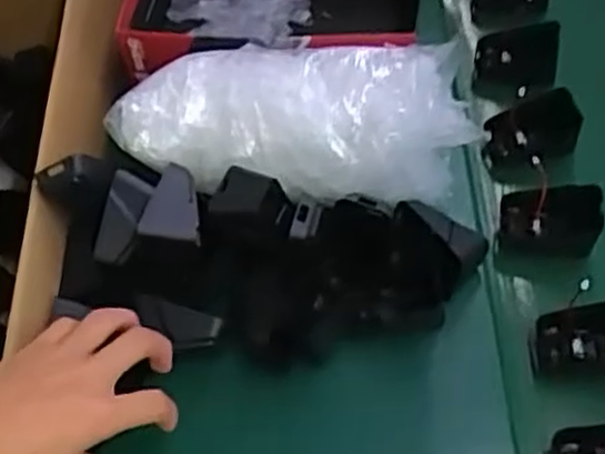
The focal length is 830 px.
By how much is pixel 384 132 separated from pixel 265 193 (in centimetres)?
9.1

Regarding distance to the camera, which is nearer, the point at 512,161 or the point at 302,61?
the point at 302,61

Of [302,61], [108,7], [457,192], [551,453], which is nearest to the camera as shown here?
[551,453]

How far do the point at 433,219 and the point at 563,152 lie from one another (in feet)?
0.46

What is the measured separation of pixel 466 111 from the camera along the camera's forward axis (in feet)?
1.95

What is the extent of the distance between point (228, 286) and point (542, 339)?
215 mm

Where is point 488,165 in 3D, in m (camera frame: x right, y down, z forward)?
(0.152, -0.050, 0.685)

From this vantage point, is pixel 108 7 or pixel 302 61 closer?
pixel 302 61

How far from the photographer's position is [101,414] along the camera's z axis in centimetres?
44.7

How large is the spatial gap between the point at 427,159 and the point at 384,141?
0.03 meters

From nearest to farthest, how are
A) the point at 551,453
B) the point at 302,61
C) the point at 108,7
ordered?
1. the point at 551,453
2. the point at 302,61
3. the point at 108,7

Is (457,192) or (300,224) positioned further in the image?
(457,192)

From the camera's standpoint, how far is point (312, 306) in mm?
583

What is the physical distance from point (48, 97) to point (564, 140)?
565mm

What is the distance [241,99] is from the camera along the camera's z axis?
56.6 centimetres

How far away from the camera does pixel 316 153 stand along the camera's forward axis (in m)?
0.57

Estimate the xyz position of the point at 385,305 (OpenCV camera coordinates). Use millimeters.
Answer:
(57, 55, 576)

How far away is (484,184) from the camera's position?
66.7 cm

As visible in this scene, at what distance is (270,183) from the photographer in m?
0.55

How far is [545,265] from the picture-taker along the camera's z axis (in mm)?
617

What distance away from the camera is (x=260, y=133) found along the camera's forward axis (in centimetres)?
56.7

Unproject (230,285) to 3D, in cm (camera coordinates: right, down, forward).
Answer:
(-5.0, 4.0, 56.6)

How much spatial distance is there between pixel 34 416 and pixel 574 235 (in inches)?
15.39
